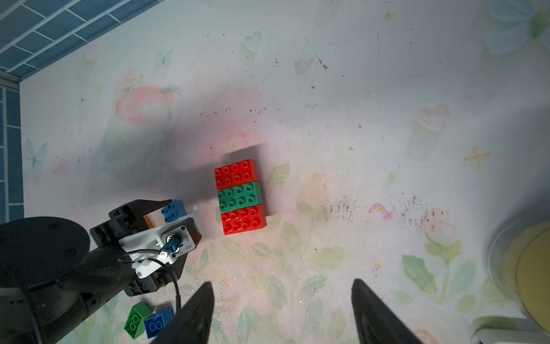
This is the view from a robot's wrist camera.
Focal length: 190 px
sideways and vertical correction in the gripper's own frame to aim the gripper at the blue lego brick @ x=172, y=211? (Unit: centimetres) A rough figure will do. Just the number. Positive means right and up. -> -19, -11
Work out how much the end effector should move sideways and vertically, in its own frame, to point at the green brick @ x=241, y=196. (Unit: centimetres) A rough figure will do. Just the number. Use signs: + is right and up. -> -6, -6
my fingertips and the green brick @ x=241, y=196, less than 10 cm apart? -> Nope
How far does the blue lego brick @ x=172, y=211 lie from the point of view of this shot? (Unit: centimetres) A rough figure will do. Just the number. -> 34
